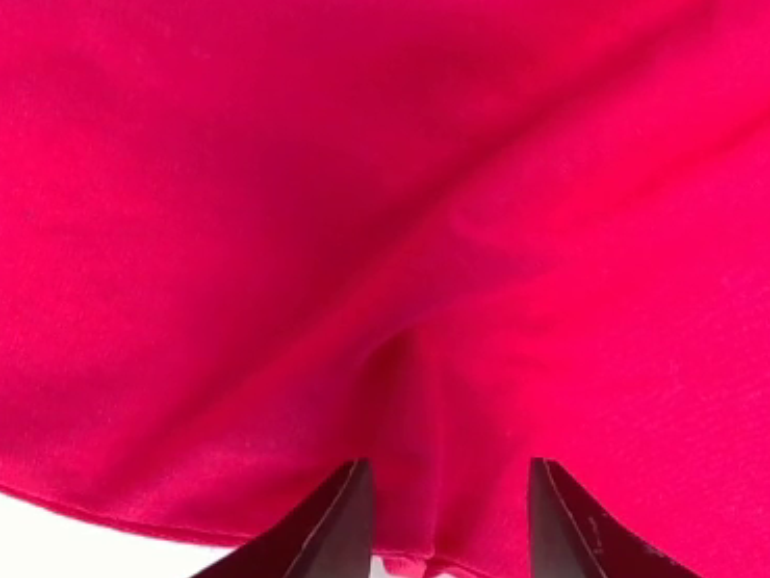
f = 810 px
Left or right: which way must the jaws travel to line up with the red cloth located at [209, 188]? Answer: The answer is left.
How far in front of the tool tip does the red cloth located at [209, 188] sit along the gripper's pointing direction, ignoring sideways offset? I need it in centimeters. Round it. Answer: 5 cm along the approach axis.
